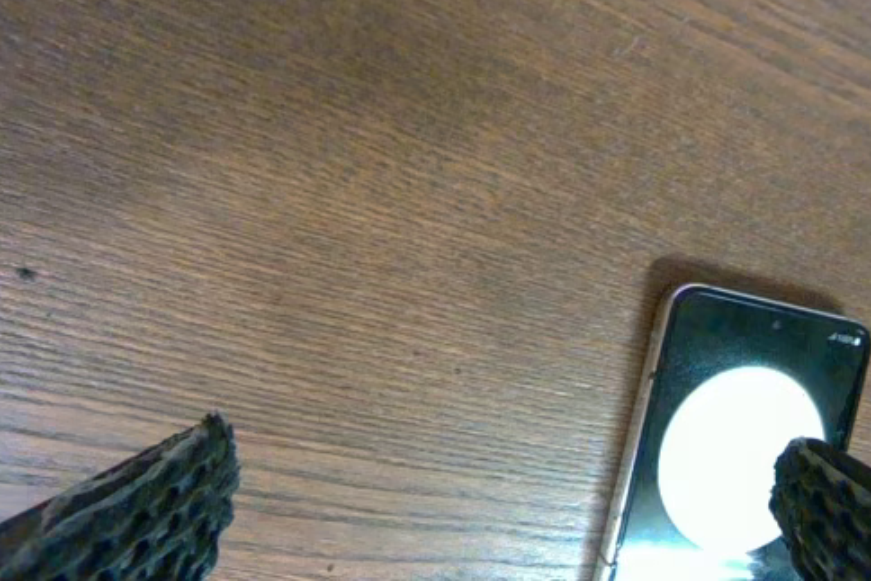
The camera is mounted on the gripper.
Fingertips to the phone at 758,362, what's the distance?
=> About 110 mm.
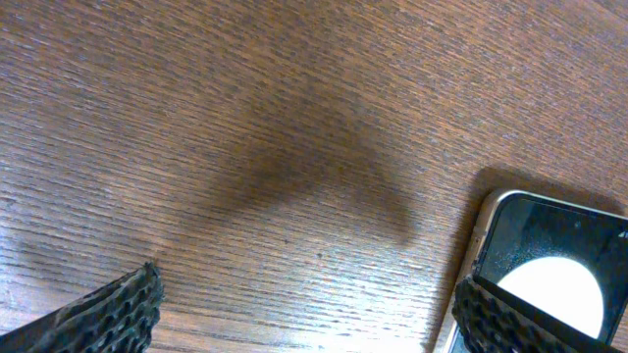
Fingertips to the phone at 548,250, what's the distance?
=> About 93 mm.
